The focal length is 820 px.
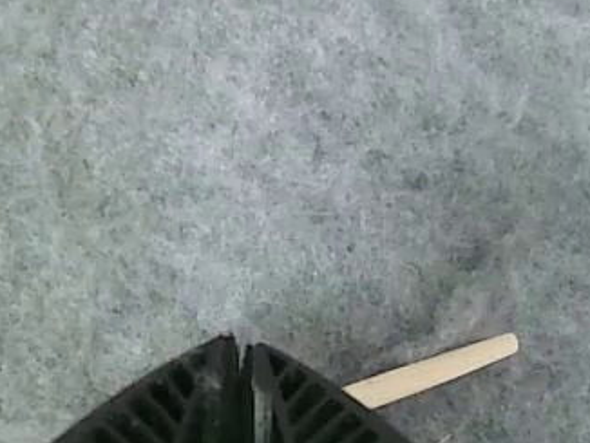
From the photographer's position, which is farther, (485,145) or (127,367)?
(485,145)

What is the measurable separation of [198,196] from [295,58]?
0.121ft

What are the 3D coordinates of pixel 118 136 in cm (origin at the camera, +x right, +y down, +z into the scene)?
(-3.4, -1.7, 15.9)

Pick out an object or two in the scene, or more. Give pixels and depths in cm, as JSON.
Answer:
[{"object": "chopstick", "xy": [429, 369], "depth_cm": 16.2}]

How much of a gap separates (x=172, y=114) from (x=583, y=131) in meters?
0.092

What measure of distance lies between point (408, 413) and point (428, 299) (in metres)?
0.023

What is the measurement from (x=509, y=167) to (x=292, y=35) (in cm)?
5.5

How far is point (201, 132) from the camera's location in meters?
0.164

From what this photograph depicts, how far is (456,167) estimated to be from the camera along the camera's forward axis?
0.579ft

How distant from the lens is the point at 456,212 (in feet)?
0.571

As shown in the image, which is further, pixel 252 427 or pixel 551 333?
pixel 551 333

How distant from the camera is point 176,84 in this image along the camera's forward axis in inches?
6.47

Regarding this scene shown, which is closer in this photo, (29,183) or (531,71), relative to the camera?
(29,183)

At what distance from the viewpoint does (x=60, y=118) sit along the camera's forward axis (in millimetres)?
157

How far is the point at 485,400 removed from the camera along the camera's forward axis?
166 mm

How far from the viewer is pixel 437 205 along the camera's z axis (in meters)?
0.173

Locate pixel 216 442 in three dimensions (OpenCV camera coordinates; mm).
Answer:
(-11, 32, 119)

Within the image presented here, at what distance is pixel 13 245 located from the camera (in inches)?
5.89
